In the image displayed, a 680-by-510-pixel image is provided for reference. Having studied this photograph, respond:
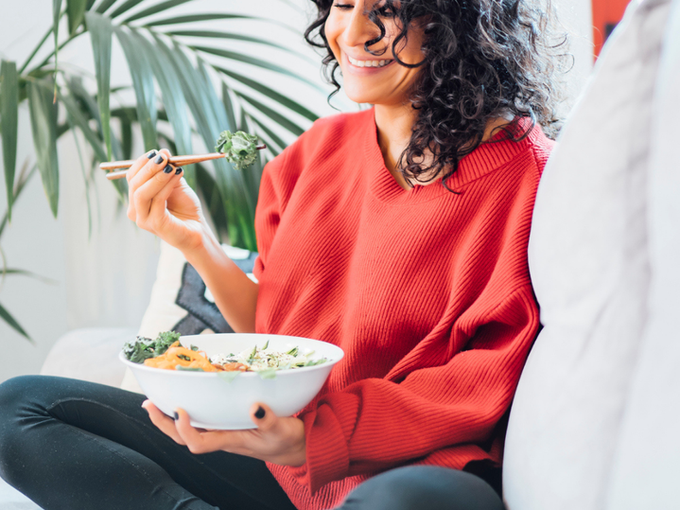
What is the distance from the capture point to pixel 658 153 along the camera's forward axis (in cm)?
62

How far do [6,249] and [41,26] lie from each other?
1.89 ft

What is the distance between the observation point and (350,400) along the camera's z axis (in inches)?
31.1

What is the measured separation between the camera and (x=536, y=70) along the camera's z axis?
103 cm

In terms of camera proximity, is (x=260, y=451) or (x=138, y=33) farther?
(x=138, y=33)

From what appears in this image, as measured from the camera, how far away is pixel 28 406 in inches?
38.2

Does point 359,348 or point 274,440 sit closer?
point 274,440

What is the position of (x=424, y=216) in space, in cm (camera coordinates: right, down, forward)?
(10, -5, 94)

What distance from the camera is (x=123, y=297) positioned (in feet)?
6.49

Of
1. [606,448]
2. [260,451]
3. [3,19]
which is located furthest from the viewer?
[3,19]

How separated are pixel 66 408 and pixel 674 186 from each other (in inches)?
30.1

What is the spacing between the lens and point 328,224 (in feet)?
3.43

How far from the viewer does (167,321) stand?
4.45 feet

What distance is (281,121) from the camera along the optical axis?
1.57 metres

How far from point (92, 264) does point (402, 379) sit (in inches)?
51.6

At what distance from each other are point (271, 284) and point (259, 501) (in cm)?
28

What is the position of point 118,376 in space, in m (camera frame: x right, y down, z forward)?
(-0.40, 0.22, 1.37)

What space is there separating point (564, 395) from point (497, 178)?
329mm

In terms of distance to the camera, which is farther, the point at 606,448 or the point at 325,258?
the point at 325,258

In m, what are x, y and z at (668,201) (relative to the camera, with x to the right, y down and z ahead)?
(0.25, -0.04, 0.60)

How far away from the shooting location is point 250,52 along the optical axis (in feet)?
6.22

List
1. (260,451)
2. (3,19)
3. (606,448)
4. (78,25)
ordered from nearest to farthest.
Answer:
(606,448), (260,451), (78,25), (3,19)

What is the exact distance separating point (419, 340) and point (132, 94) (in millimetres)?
1243
